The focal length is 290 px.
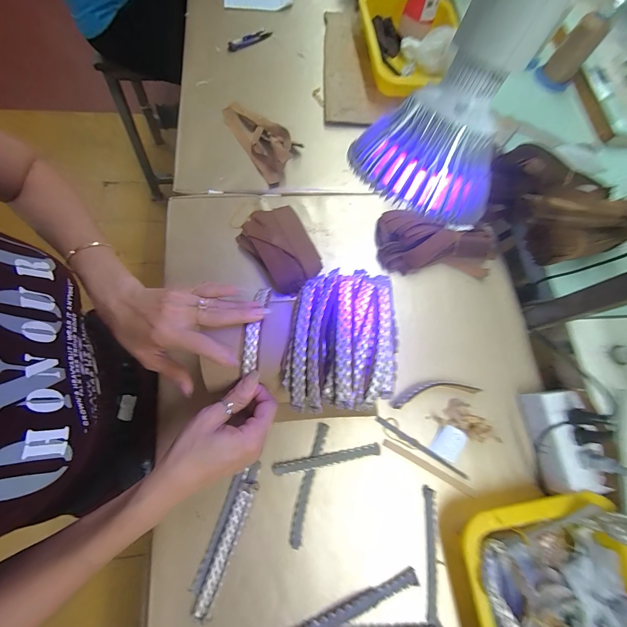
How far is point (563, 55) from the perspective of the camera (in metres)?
0.54

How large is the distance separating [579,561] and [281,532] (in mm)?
342

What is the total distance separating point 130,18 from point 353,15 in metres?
0.55

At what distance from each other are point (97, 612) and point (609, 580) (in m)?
1.23

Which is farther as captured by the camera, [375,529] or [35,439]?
[375,529]

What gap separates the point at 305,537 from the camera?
33.6cm

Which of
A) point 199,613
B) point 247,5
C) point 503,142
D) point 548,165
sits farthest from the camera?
point 247,5

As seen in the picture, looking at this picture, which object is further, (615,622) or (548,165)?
(548,165)

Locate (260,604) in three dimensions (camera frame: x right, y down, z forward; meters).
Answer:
(-0.058, 0.315, 0.315)

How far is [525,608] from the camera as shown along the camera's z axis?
0.31m

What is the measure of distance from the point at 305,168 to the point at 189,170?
7.61 inches

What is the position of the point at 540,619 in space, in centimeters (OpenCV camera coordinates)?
(23.6, 31.7, 30.2)

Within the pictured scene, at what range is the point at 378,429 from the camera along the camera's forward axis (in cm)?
38.0

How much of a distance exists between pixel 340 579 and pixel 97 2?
116.0 centimetres

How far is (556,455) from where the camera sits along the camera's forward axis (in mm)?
367

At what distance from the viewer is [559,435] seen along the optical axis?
14.61 inches

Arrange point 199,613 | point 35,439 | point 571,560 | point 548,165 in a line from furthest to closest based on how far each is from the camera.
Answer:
1. point 548,165
2. point 571,560
3. point 199,613
4. point 35,439

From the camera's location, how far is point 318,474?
1.165 ft

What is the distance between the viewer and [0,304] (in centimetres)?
20.0

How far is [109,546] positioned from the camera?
0.752 ft

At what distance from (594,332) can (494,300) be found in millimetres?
139

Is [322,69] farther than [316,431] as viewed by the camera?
Yes

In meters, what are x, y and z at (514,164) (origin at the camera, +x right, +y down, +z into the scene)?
(0.310, -0.230, 0.449)
